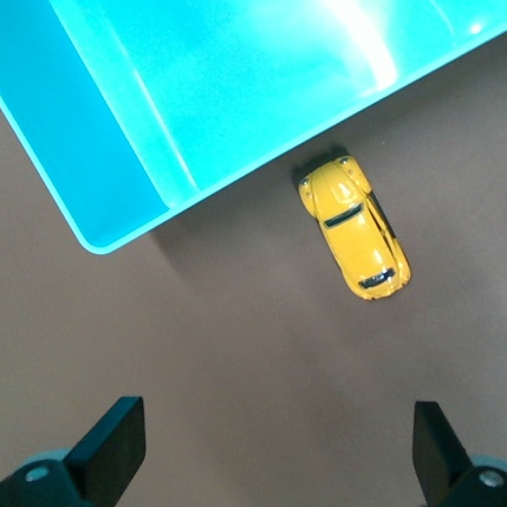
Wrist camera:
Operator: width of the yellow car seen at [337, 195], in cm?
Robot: About 4.4 cm across.
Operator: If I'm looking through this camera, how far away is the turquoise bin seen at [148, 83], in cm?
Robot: 34.7 cm.
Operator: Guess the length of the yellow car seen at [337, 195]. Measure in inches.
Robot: Maybe 4.1 in.
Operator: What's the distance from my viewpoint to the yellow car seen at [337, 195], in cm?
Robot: 31.8 cm, roughly.
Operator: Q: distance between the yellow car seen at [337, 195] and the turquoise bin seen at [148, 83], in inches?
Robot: Looks like 6.7 in.
